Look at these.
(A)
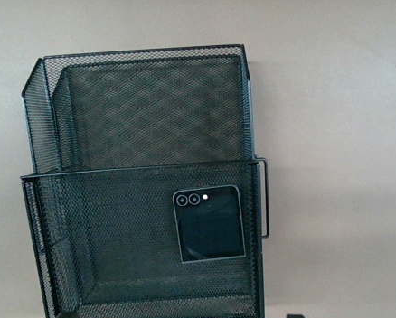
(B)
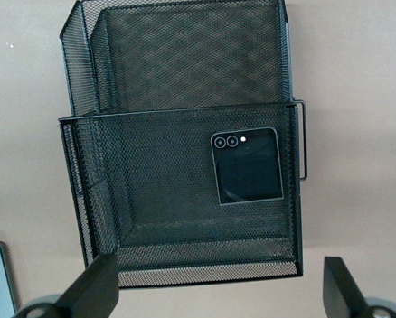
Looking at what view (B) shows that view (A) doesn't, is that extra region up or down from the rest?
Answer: down
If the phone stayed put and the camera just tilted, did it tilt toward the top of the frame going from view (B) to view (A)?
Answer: yes
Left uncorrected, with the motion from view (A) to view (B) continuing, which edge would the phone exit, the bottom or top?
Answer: top
